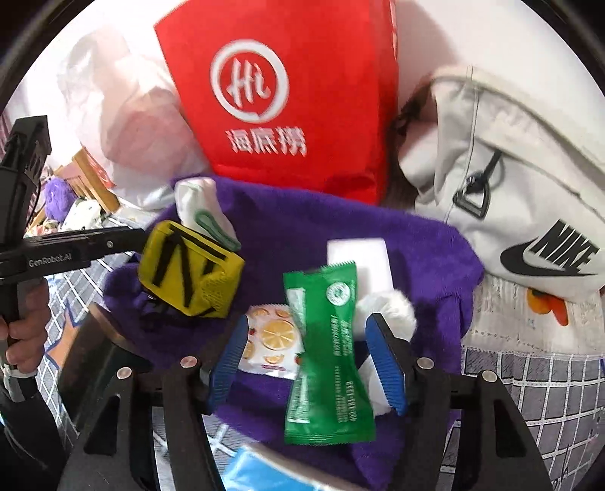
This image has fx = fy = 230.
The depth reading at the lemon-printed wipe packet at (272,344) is 0.174 metres.
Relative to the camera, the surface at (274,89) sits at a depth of 0.159 metres.
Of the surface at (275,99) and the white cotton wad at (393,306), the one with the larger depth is the surface at (275,99).
